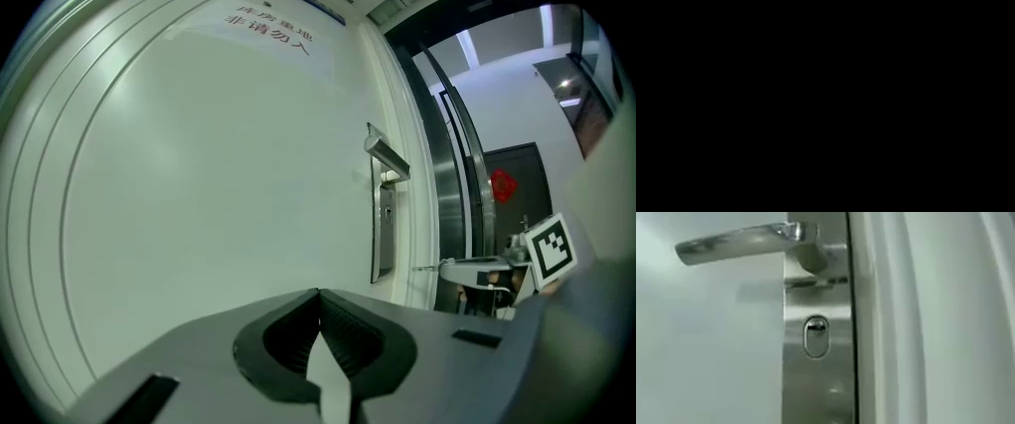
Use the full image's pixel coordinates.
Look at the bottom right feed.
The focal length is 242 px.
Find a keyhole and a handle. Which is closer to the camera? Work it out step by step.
Keyhole: at (813, 331), depth ≈ 22.5 cm
Handle: at (746, 243), depth ≈ 19.2 cm
Depths: 19.2 < 22.5
Answer: handle
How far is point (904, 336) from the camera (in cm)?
18.5
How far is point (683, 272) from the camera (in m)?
0.297
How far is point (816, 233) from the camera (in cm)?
18.7
